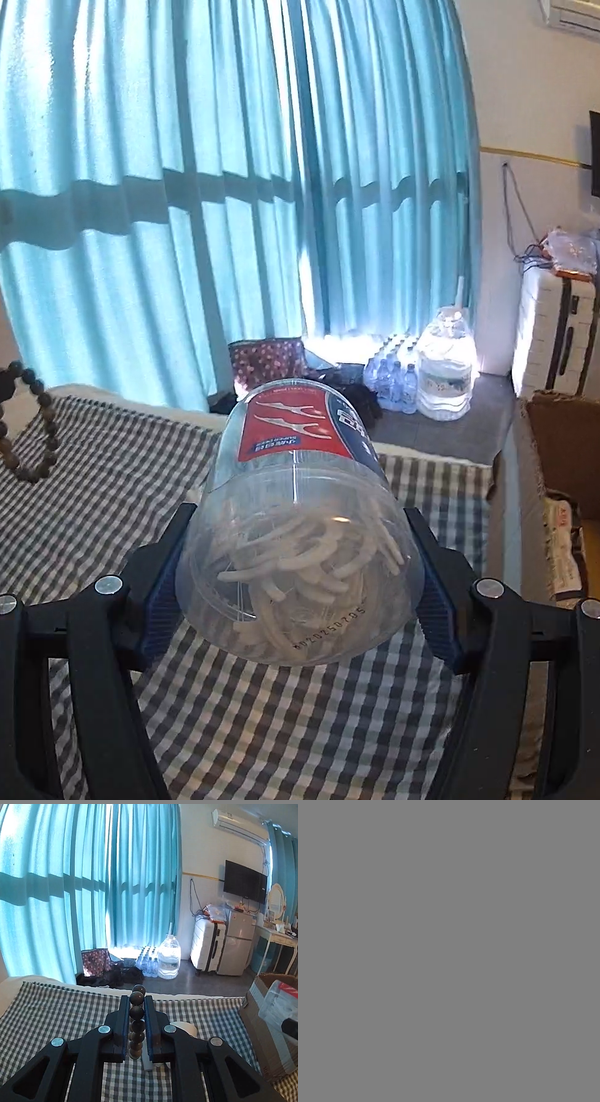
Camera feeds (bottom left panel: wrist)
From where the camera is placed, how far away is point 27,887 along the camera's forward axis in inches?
21.76

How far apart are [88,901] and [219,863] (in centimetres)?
163.5

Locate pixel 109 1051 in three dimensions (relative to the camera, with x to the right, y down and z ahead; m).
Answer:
(-0.018, 0.047, 0.060)

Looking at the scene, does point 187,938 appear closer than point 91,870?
No

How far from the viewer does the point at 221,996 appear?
47.6 centimetres

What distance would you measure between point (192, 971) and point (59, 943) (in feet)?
4.802

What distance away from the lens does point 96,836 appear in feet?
3.984

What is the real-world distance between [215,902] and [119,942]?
143.0cm

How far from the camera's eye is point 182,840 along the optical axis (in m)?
1.485

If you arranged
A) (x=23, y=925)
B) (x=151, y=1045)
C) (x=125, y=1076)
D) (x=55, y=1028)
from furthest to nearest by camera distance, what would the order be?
(x=23, y=925), (x=55, y=1028), (x=125, y=1076), (x=151, y=1045)

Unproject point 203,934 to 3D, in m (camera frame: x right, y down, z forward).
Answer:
(0.577, -0.202, 1.539)

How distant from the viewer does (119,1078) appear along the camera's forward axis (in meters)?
0.228

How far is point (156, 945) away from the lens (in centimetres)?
209.0

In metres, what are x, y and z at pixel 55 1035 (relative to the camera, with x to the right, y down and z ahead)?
(-0.234, 0.208, 0.292)

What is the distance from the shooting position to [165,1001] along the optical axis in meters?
0.437

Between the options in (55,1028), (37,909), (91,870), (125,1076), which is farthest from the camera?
(91,870)

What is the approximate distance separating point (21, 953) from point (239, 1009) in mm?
993

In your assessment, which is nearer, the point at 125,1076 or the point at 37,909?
the point at 125,1076

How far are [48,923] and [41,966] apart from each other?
27.0 cm

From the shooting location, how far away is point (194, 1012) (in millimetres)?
404

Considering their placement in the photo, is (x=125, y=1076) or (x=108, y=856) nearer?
(x=125, y=1076)

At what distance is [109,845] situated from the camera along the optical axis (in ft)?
5.001

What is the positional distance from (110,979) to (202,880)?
155.7 centimetres
